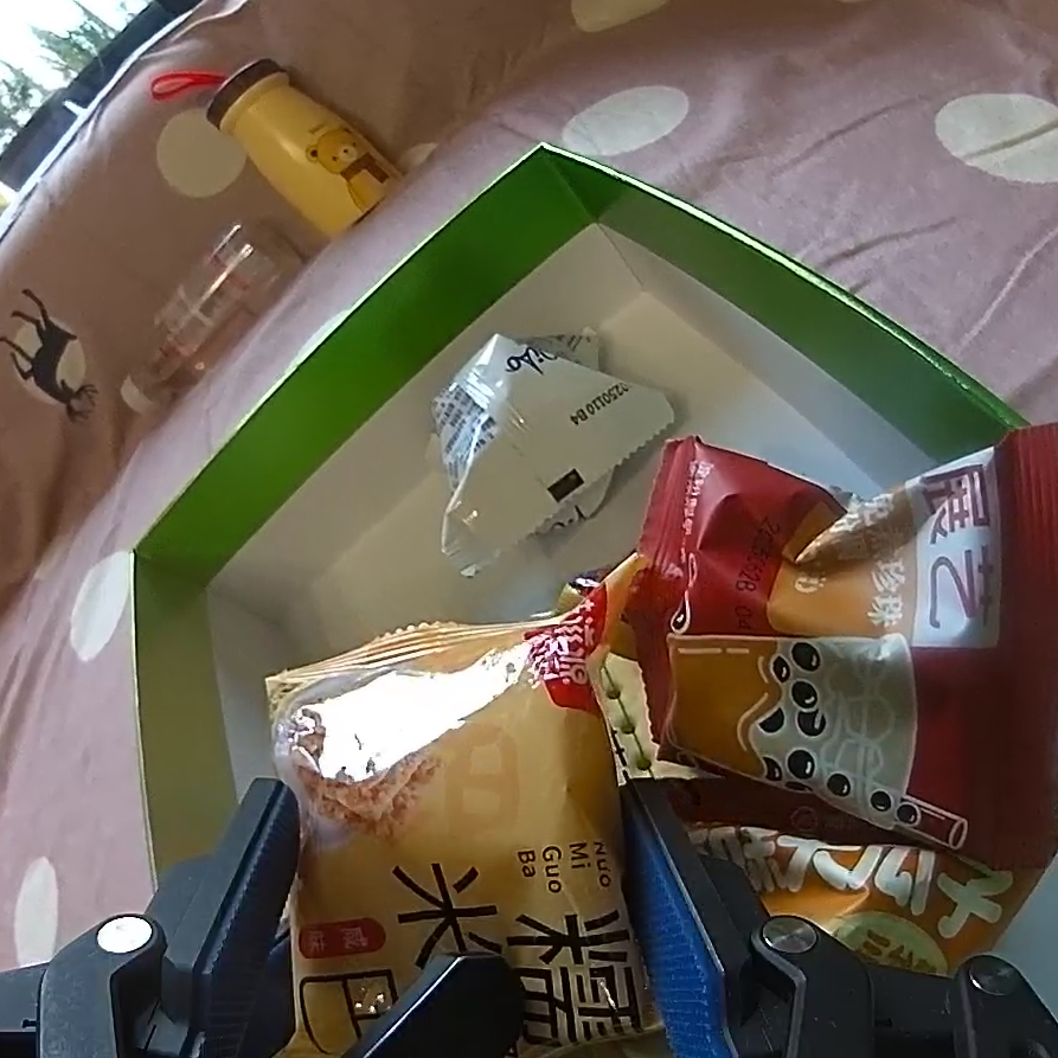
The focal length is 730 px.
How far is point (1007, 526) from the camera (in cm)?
7.6
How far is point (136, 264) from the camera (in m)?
0.475
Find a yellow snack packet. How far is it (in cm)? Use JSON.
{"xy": [447, 760], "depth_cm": 11.1}
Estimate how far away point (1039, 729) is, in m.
0.075
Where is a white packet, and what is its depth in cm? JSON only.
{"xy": [532, 423], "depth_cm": 19.7}
